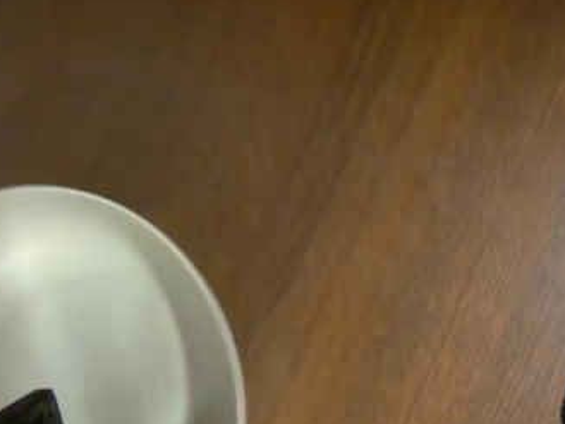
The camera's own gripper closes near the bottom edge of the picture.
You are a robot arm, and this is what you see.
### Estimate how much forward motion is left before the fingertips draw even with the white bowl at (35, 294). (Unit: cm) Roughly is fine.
18 cm

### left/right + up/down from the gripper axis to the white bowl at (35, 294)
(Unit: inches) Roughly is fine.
left: 6 in, down: 4 in

